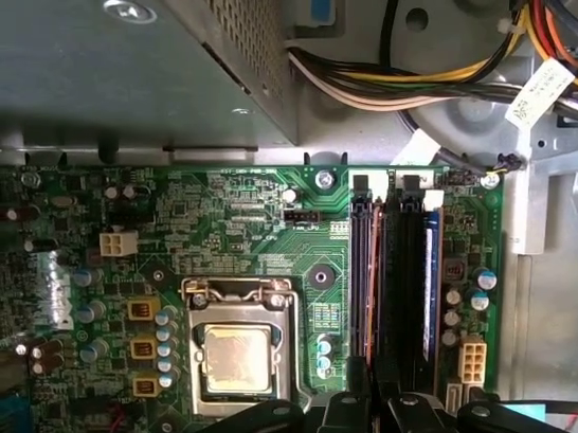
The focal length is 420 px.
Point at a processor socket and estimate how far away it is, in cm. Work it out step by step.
Position in the image: (237, 349)
Edges: (237, 325), (237, 393)
Span in the image = 393 - 325 = 68 px
Real span ≈ 3.2 cm
Depth = focal length × real span / span in the image = 420 × 3.2 / 68 = 19.8 cm
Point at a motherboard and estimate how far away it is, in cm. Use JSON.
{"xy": [174, 296], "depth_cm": 19.2}
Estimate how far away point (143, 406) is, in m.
0.200
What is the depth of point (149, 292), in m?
0.192
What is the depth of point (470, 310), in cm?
18.6
